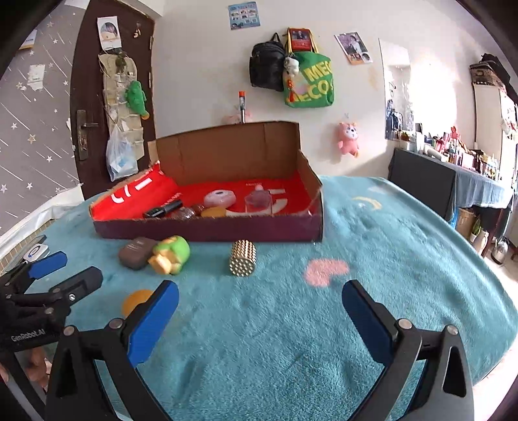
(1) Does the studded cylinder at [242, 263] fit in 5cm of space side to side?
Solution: yes
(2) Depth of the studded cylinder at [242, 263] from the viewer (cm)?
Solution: 18.3cm
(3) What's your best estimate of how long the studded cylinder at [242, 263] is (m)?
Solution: 0.037m
